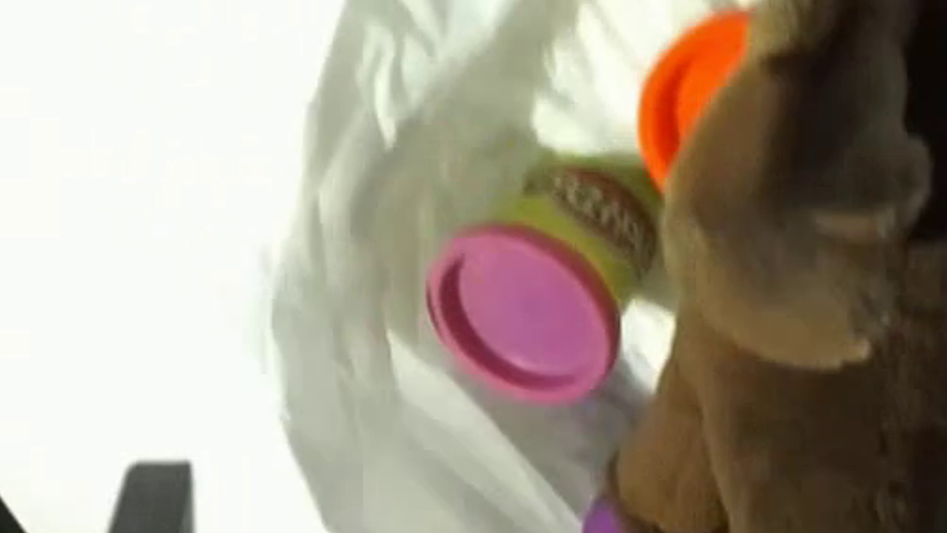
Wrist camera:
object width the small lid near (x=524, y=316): 2.0 inches
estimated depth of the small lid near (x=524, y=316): 13.7 inches
